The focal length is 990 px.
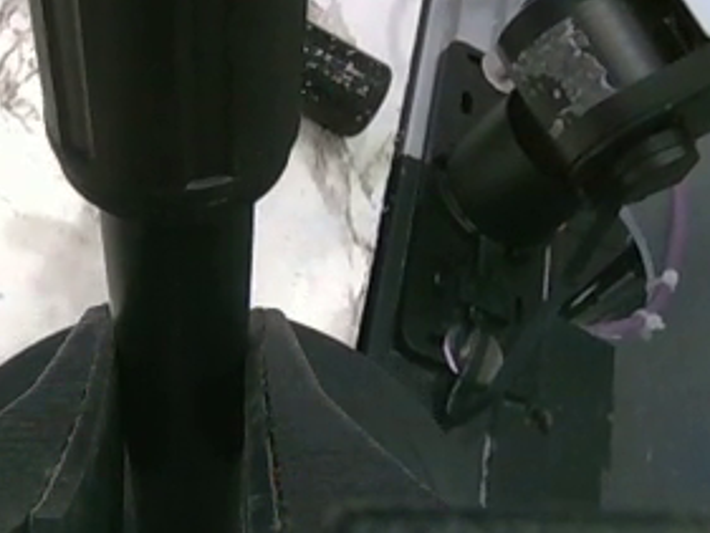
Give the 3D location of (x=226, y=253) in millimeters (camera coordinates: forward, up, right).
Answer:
(101, 1, -13)

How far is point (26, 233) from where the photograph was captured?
1.234ft

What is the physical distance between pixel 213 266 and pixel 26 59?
348 millimetres

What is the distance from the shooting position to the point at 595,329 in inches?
19.77

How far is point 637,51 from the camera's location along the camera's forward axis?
0.383m

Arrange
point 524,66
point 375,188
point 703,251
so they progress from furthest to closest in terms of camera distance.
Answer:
point 703,251
point 375,188
point 524,66

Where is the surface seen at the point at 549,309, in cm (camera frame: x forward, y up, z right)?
(48.3, -2.0, 9.0)

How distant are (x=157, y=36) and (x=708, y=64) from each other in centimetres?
33.4

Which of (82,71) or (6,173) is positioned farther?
(6,173)

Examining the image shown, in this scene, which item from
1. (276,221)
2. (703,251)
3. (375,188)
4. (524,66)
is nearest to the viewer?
(524,66)

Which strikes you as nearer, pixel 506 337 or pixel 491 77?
pixel 506 337

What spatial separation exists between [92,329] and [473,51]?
0.455m

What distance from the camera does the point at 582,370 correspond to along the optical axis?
48.5 cm

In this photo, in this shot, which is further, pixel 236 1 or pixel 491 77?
pixel 491 77

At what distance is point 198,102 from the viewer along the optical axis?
83 mm

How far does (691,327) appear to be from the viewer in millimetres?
539

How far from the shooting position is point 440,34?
55.2 cm

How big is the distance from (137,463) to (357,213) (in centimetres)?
38.0

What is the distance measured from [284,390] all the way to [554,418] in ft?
1.219

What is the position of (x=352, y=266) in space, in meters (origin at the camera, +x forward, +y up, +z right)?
(0.450, 0.000, -0.002)

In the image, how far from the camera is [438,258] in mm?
466

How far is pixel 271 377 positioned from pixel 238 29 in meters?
0.046

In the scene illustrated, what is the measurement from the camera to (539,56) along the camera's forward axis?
1.320ft
